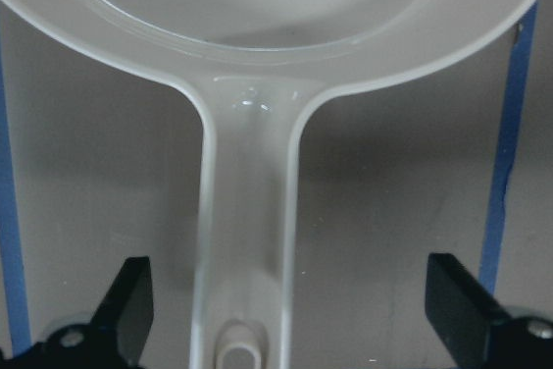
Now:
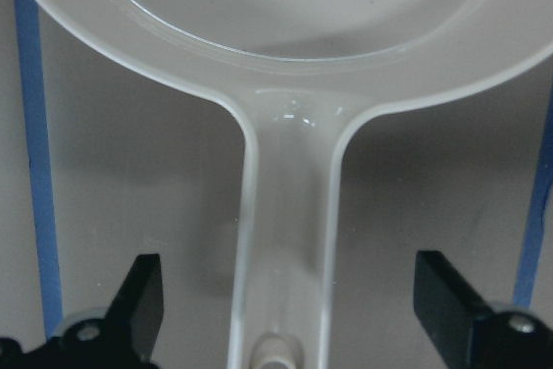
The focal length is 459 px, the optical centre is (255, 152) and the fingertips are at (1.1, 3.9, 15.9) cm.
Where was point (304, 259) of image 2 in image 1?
[266, 246]
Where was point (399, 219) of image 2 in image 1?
[365, 209]
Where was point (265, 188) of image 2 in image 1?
[223, 175]
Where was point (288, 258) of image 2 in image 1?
[249, 247]
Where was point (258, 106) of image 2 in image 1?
[216, 93]
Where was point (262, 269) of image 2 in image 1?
[223, 258]
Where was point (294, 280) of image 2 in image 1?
[256, 268]
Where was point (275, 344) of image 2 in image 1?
[239, 331]
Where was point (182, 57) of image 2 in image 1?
[142, 46]
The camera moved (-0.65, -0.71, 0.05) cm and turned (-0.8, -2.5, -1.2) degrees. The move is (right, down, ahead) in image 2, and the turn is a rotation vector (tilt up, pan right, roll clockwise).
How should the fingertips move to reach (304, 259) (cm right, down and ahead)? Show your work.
Same point in image 1: (266, 246)
Lens distortion: small
Corrected for the turn = (266, 246) rotated by (0.8, 2.5, 1.2) degrees = (284, 240)
Shift in x = 284 - 304 = -20 px
Pixels from centre = 284 - 255 = 29 px
Depth = (focal length * move right - pixels from centre * move ahead) / shift = (459 * (-0.65) - 29 * 0.05) / (-20) = (-298.35 - 1.45) / (-20) = -299.8 / (-20) = 15.0 cm
Right of the camera = (x - centre x) * depth / focal length = (304 - 255) * 15.0 / 459 = 1.6 cm
Down from the camera = (y - centre y) * depth / focal length = (259 - 152) * 15.0 / 459 = 3.5 cm
Offset = (right, down, depth) - fingertips = (1.6, 3.5, 15.0) - (1.1, 3.9, 15.9) = (0.5, -0.4, -0.9) cm
If I closed now, would that point be between the fingertips? yes
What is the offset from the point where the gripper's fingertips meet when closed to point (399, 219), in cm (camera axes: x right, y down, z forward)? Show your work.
Same point in image 1: (365, 209)
Lens distortion: small
Corrected for the turn = (365, 209) rotated by (0.8, 2.5, 1.2) degrees = (385, 206)
Shift in x = 385 - 399 = -14 px
Pixels from centre = 385 - 255 = 130 px
Depth = (focal length * move right - pixels from centre * move ahead) / shift = (459 * (-0.65) - 130 * 0.05) / (-14) = (-298.35 - 6.5) / (-14) = -304.85 / (-14) = 21.8 cm
Right of the camera = (x - centre x) * depth / focal length = (399 - 255) * 21.8 / 459 = 6.8 cm
Down from the camera = (y - centre y) * depth / focal length = (219 - 152) * 21.8 / 459 = 3.2 cm
Offset = (right, down, depth) - fingertips = (6.8, 3.2, 21.8) - (1.1, 3.9, 15.9) = (5.7, -0.7, 5.9) cm
If I closed now, would that point be between the fingertips? no
